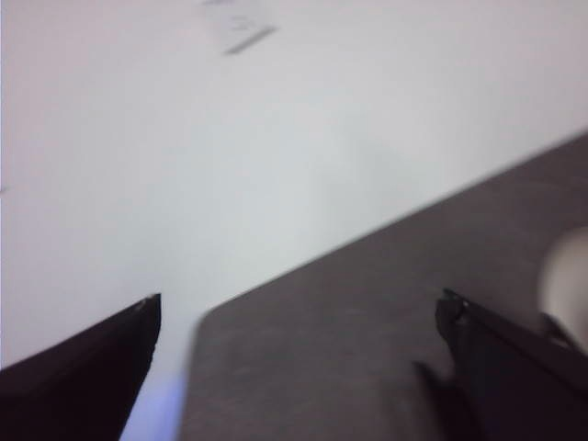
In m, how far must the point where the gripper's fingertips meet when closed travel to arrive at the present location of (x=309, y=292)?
0.745

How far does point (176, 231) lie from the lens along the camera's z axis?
35.35 inches

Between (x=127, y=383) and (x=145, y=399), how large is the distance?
1.097 m

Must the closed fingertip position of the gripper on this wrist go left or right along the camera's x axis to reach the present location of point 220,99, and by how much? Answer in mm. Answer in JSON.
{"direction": "left", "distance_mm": 150}

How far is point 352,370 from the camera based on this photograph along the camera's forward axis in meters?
0.680

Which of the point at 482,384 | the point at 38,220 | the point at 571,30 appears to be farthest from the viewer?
the point at 38,220

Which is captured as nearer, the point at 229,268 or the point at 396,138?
the point at 396,138

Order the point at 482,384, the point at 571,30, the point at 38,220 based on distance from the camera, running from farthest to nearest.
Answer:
the point at 38,220 → the point at 571,30 → the point at 482,384

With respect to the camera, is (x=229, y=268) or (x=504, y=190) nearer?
(x=504, y=190)

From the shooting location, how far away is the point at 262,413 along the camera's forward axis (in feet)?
2.281

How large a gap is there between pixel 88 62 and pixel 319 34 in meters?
0.409

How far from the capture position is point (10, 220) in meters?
0.853

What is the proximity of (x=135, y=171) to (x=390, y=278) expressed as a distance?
541mm

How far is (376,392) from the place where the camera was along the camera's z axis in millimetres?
631

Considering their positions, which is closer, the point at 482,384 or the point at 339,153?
the point at 482,384

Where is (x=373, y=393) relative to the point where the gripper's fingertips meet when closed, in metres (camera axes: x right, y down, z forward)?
(0.110, 0.234, 0.501)

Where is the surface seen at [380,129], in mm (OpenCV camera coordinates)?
(159, -183, 829)

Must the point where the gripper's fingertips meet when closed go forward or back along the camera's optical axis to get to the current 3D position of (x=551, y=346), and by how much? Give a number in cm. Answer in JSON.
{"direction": "back", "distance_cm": 4.0}

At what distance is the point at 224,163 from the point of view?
839 mm

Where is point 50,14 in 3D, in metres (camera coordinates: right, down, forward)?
(-0.421, -0.347, 0.699)

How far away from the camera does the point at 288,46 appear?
0.750 meters

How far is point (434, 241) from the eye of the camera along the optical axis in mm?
817

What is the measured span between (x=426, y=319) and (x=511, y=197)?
1.024 ft

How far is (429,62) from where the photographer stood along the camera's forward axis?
2.546 feet

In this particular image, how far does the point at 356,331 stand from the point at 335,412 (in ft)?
0.476

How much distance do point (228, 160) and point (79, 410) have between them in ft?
2.527

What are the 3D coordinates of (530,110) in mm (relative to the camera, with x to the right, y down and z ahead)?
(455, -219, 832)
